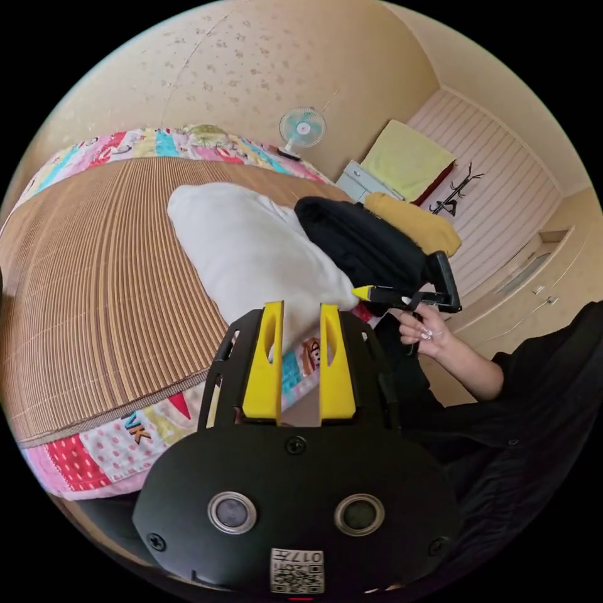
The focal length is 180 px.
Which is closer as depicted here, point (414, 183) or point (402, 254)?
point (402, 254)

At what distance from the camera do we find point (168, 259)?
320mm

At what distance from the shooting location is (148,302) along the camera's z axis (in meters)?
0.261

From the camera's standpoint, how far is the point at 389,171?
6.697 feet

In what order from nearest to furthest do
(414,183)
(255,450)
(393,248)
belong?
(255,450)
(393,248)
(414,183)

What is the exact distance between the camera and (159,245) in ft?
1.049

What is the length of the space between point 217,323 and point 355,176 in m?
2.909

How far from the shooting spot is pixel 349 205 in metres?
0.477

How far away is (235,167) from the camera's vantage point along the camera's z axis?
0.725 m

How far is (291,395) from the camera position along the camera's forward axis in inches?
14.27

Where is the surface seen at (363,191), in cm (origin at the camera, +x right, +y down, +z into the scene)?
(88.2, -172.7, 221.7)

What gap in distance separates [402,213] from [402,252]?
0.220m

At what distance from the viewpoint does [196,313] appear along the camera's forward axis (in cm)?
30.2

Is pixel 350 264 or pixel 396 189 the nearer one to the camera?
pixel 350 264

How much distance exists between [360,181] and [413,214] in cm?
230.3

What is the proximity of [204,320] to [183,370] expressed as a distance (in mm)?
102

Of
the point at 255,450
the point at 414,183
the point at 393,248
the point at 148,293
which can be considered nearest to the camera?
the point at 255,450

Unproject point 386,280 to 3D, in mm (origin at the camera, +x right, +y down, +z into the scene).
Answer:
(250, -86, 505)

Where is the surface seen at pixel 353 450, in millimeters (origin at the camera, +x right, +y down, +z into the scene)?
(16, 45, 45)

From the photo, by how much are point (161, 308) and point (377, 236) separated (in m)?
0.544

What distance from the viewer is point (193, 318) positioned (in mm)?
295

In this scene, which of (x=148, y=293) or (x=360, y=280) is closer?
(x=148, y=293)

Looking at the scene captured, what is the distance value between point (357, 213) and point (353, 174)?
2539mm
